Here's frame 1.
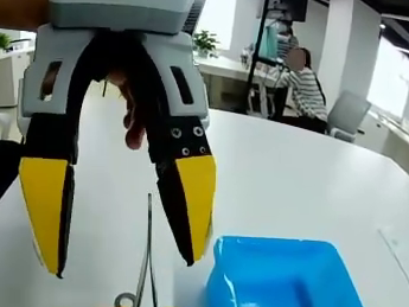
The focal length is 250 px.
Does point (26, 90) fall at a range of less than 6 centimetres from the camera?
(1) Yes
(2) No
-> (2) No
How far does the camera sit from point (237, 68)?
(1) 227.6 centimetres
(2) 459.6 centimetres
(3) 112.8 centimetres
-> (1) 227.6 centimetres
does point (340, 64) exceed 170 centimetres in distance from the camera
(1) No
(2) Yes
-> (2) Yes
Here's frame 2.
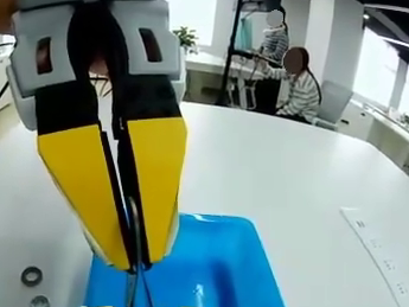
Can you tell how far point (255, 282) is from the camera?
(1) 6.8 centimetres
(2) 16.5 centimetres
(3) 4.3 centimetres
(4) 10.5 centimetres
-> (2) 16.5 centimetres
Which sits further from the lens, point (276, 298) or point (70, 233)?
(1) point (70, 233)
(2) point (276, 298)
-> (1) point (70, 233)
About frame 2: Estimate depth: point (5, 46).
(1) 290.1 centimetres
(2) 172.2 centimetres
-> (1) 290.1 centimetres
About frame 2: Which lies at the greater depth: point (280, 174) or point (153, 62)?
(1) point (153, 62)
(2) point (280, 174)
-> (2) point (280, 174)
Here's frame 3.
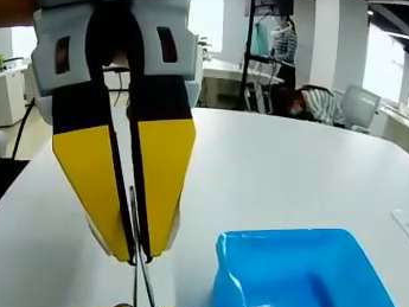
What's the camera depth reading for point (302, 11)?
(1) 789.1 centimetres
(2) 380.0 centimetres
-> (2) 380.0 centimetres
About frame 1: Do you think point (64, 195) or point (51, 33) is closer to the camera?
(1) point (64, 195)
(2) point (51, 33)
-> (1) point (64, 195)
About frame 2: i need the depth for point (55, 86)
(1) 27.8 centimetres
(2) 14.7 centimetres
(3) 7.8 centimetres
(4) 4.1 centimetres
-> (3) 7.8 centimetres
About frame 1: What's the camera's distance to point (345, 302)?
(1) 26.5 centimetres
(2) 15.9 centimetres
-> (2) 15.9 centimetres
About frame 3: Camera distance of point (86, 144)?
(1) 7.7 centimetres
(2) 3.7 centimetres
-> (1) 7.7 centimetres
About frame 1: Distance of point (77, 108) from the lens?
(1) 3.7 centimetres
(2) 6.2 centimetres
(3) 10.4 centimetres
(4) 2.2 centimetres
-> (3) 10.4 centimetres
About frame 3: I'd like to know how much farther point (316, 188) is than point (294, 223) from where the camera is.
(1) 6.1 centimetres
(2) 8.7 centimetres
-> (2) 8.7 centimetres
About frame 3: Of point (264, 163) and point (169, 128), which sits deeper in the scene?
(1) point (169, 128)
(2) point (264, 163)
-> (2) point (264, 163)
